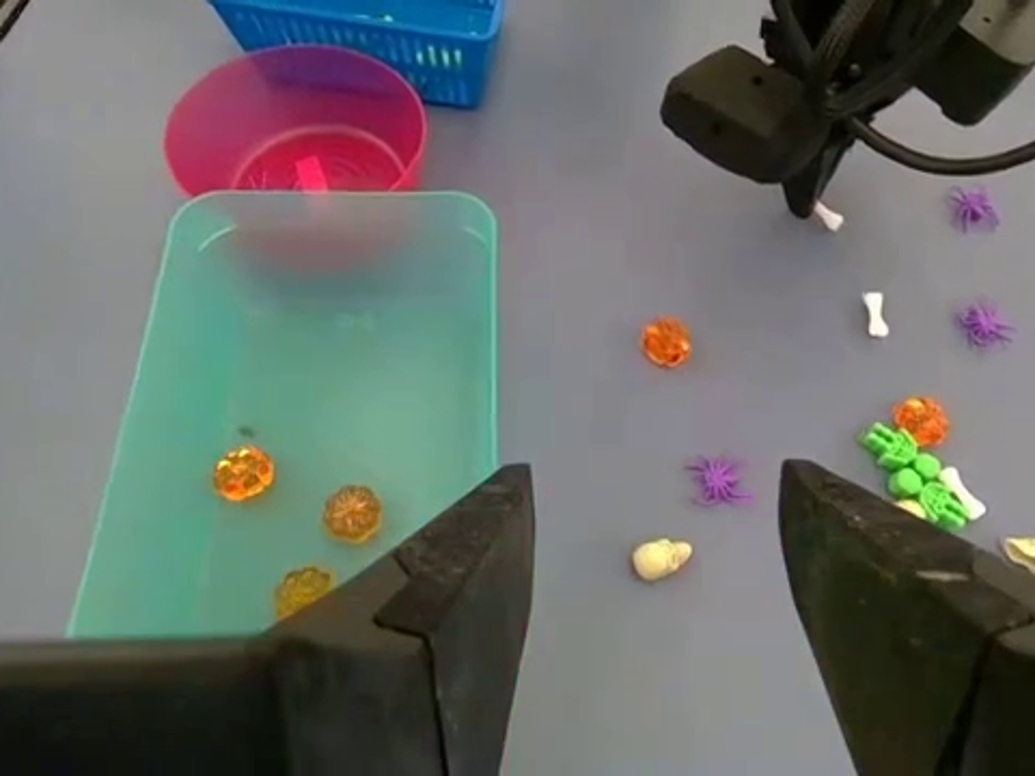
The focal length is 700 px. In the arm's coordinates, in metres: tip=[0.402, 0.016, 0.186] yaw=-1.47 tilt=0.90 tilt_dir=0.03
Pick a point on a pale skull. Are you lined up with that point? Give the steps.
Pale skull: pixel (658, 559)
Spot straight below the gripper: (573, 684)
Error right in the picture ≈ 0.034 m
Error up in the picture ≈ 0.046 m
Picture right, in the arm's axes = (cos(yaw), sin(yaw)) = (cos(-1.47), sin(-1.47)) = (0.101, -0.995)
Picture up, in the arm's axes = (-sin(yaw), cos(yaw)) = (0.995, 0.101)
Move = error right × picture right + error up × picture up = 0.034 × (0.101, -0.995) + 0.046 × (0.995, 0.101) = (0.049, -0.029) m
New position = tip + move = (0.402, 0.016) + (0.049, -0.029) = (0.451, -0.013) m
Distance to move = √(0.049² + (-0.029)²) = 0.057 m
Lined up (within 0.02 m)? 0.057 ≥ 0.02, so no
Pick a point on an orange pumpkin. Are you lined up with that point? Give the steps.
Orange pumpkin: pixel (667, 341)
Spot straight below the gripper: (573, 684)
Error right in the picture ≈ 0.043 m
Error up in the picture ≈ 0.152 m
Picture right, in the arm's axes = (cos(yaw), sin(yaw)) = (cos(-1.47), sin(-1.47)) = (0.101, -0.995)
Picture up, in the arm's axes = (-sin(yaw), cos(yaw)) = (0.995, 0.101)
Move = error right × picture right + error up × picture up = 0.043 × (0.101, -0.995) + 0.152 × (0.995, 0.101) = (0.156, -0.027) m
New position = tip + move = (0.402, 0.016) + (0.156, -0.027) = (0.558, -0.011) m
Distance to move = √(0.156² + (-0.027)²) = 0.158 m
Lined up (within 0.02 m)? 0.158 ≥ 0.02, so no
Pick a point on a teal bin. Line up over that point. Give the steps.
Teal bin: pixel (136, 410)
Spot straight below the gripper: (573, 684)
Error right in the picture ≈ -0.154 m
Error up in the picture ≈ 0.074 m
Picture right, in the arm's axes = (cos(yaw), sin(yaw)) = (cos(-1.47), sin(-1.47)) = (0.101, -0.995)
Picture up, in the arm's axes = (-sin(yaw), cos(yaw)) = (0.995, 0.101)
Move = error right × picture right + error up × picture up = -0.154 × (0.101, -0.995) + 0.074 × (0.995, 0.101) = (0.058, 0.161) m
New position = tip + move = (0.402, 0.016) + (0.058, 0.161) = (0.460, 0.177) m
Distance to move = √(0.058² + 0.161²) = 0.171 m
Lined up to begin with (within 0.02 m)? 0.171 ≥ 0.02, so no
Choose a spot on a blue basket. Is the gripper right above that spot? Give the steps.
Blue basket: pixel (365, 39)
Spot straight below the gripper: (573, 684)
Error right in the picture ≈ -0.115 m
Error up in the picture ≈ 0.300 m
Picture right, in the arm's axes = (cos(yaw), sin(yaw)) = (cos(-1.47), sin(-1.47)) = (0.101, -0.995)
Picture up, in the arm's axes = (-sin(yaw), cos(yaw)) = (0.995, 0.101)
Move = error right × picture right + error up × picture up = -0.115 × (0.101, -0.995) + 0.300 × (0.995, 0.101) = (0.287, 0.145) m
New position = tip + move = (0.402, 0.016) + (0.287, 0.145) = (0.689, 0.161) m
Distance to move = √(0.287² + 0.145²) = 0.322 m
Lined up (within 0.02 m)? 0.322 ≥ 0.02, so no
